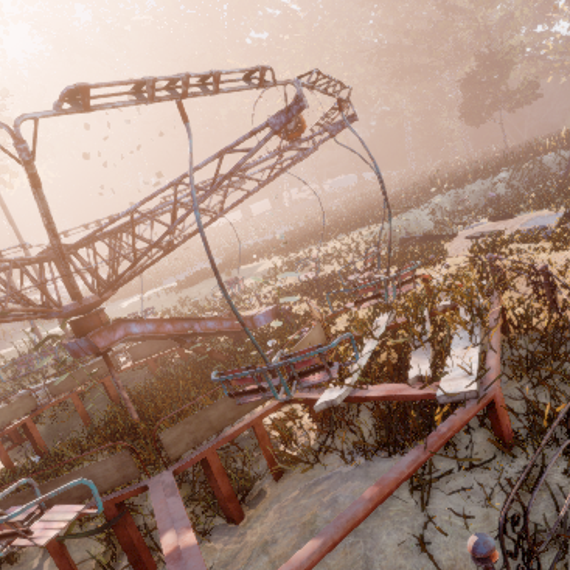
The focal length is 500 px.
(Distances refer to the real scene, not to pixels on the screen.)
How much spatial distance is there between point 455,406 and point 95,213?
67.3 metres

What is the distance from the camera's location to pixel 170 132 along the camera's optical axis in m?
62.1

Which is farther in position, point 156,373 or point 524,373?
point 156,373

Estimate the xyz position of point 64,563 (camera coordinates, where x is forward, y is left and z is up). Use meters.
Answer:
(5.21, 2.28, -2.91)

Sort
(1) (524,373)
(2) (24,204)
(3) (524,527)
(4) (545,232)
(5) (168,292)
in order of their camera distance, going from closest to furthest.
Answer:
(3) (524,527) → (1) (524,373) → (4) (545,232) → (5) (168,292) → (2) (24,204)

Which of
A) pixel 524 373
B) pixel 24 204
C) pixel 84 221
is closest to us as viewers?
pixel 524 373

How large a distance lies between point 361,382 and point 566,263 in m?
5.11

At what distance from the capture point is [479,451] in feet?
15.4

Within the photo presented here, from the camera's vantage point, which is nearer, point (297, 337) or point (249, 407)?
point (249, 407)

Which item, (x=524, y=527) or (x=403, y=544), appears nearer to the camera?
(x=524, y=527)

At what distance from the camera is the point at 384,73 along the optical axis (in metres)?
60.5

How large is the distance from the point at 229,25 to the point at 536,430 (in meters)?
72.9

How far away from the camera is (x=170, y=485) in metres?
4.97

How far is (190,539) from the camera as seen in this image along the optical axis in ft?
12.8

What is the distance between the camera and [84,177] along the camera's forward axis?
215 ft

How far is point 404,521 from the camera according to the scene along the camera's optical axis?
4.19m

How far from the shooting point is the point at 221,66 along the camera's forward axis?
2361 inches

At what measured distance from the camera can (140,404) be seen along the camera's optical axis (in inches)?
386

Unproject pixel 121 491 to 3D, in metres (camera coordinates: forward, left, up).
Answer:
(5.26, 1.69, -2.19)

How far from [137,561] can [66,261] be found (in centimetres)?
331

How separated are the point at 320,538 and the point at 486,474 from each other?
196 cm

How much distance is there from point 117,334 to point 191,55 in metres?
59.7

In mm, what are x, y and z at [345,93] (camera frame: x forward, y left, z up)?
(80839, -9988, 29898)
